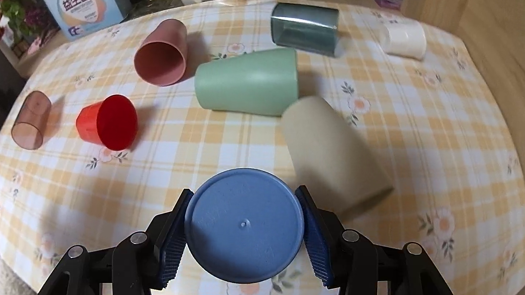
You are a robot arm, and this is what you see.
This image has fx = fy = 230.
Of the pair the beige cup seen at (345,180) and the green cup seen at (257,82), the one farther out is the green cup.
From the image, the width of the green cup seen at (257,82) is estimated at 61mm.
